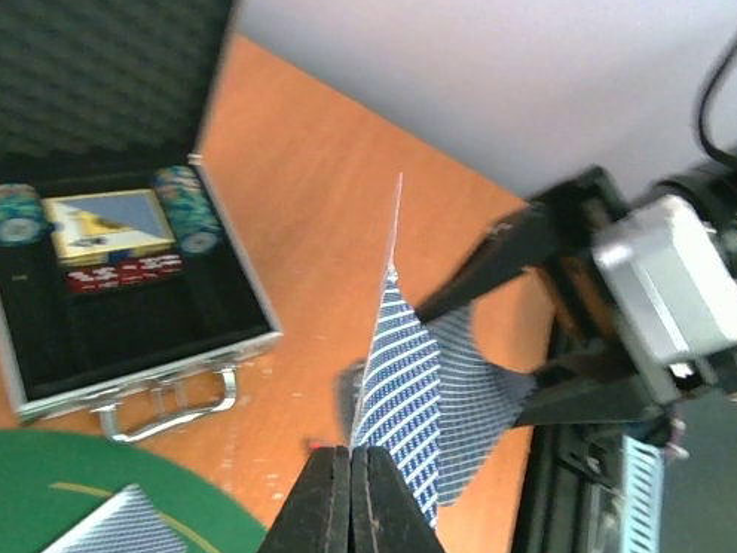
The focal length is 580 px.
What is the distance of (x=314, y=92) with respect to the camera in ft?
2.491

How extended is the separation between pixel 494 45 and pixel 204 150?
0.384 m

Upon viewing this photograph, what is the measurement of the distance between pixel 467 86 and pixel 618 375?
616 mm

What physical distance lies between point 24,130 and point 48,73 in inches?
2.46

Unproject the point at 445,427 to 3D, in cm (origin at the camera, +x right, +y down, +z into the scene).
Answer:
(3.0, 5.9, 22.9)

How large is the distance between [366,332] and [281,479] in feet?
0.555

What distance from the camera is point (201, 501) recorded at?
42.0cm

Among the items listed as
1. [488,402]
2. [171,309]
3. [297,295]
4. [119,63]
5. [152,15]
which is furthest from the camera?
[297,295]

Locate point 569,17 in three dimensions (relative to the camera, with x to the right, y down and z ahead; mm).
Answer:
(234, -301, 681)

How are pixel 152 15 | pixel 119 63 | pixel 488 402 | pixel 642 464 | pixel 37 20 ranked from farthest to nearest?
pixel 642 464
pixel 119 63
pixel 152 15
pixel 37 20
pixel 488 402

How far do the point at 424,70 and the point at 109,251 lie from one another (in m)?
0.497

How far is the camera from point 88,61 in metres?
0.419

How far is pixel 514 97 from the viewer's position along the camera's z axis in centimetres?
76.8

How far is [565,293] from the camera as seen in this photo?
0.278m

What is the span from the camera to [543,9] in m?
0.685

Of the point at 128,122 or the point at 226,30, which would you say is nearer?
the point at 226,30

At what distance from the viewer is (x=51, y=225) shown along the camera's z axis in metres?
0.470

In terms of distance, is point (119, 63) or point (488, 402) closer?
point (488, 402)

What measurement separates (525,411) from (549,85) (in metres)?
0.601

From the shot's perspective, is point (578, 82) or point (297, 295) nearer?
point (297, 295)

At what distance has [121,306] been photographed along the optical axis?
471 mm

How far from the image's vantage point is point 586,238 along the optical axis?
240mm

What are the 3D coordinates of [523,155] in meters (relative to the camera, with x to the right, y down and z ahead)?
(0.216, -0.169, 0.822)
